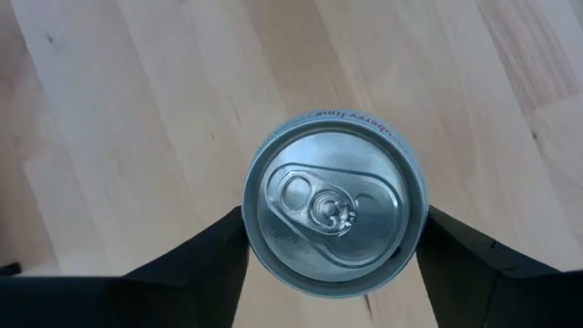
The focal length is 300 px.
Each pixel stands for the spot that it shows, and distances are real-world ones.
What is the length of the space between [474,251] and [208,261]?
62mm

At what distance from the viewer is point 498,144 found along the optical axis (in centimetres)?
18.4

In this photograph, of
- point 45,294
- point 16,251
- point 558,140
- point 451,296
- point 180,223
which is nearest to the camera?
point 45,294

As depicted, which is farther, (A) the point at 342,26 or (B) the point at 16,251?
(B) the point at 16,251

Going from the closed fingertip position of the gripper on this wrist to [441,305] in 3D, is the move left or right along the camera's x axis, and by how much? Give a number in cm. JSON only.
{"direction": "right", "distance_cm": 3.1}

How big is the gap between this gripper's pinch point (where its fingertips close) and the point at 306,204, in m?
0.025

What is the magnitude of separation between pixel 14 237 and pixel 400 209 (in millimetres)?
324

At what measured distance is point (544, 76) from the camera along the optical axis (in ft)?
0.583

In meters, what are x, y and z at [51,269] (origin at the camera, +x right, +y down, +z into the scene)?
(-0.206, 0.087, 0.248)

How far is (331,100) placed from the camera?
20.1cm

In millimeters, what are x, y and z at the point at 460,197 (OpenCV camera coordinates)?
(107, 19, 189)

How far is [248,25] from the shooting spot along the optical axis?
208 millimetres

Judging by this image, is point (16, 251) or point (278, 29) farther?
point (16, 251)

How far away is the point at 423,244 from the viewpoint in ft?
0.295

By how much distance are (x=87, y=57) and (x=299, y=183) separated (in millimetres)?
239

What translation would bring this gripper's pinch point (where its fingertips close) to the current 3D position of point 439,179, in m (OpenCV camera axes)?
(0.084, -0.011, 0.081)

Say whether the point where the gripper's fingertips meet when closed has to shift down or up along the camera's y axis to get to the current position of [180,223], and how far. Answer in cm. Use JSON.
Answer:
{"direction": "down", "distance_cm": 2.4}

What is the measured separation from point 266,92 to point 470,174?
14.6 centimetres

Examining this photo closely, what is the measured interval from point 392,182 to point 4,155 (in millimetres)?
323

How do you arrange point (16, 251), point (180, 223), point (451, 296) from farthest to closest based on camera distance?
point (16, 251), point (180, 223), point (451, 296)

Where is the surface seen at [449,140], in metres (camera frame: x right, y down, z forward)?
(0.100, -0.017, 0.189)

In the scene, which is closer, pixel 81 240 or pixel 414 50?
pixel 414 50

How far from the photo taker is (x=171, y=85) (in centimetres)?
22.1

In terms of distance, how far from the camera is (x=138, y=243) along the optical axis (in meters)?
0.232

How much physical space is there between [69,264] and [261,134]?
199mm

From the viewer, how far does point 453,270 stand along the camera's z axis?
0.074 metres

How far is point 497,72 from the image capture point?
0.597ft
